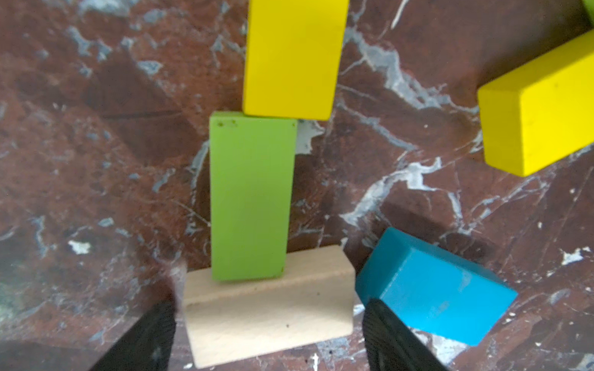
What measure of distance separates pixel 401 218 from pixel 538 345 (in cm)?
13.2

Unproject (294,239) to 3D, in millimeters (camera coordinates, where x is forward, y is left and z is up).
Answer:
(101, 2, -19)

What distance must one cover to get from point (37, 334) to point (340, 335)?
11.2 centimetres

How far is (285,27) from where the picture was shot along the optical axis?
0.205 feet

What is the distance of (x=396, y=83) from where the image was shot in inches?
3.50

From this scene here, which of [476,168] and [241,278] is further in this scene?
[476,168]

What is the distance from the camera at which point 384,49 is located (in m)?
0.084

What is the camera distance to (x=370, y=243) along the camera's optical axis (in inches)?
4.38

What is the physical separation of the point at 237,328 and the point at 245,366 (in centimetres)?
4.0

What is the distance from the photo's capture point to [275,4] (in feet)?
0.198

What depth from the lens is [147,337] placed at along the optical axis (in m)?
0.075

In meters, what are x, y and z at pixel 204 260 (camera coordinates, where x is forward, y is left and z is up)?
(0.094, 0.035, -0.026)

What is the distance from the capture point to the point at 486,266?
0.133m

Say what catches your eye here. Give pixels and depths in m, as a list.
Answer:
- tan block (268,308): 0.091 m

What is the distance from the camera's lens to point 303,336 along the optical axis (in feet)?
0.329

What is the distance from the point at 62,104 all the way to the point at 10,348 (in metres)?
0.090

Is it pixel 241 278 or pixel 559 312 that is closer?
pixel 241 278
